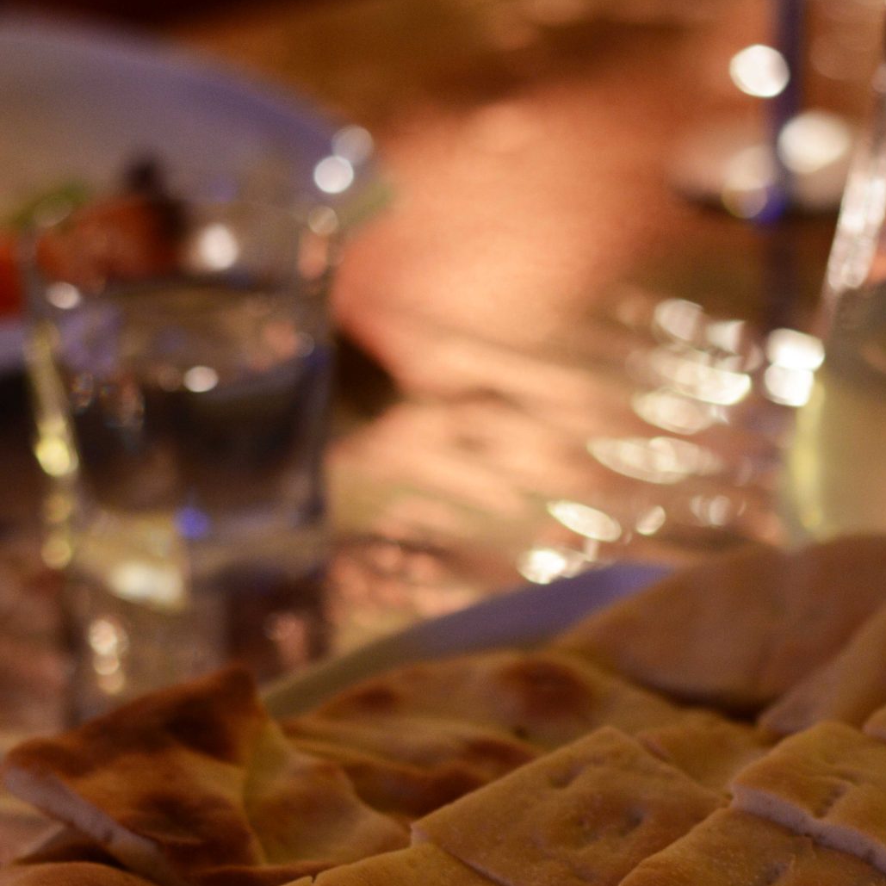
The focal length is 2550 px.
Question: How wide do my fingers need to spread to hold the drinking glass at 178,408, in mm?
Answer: About 67 mm

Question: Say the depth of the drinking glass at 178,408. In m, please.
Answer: About 0.564 m

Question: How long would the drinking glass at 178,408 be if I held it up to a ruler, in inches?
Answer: About 4.3 in

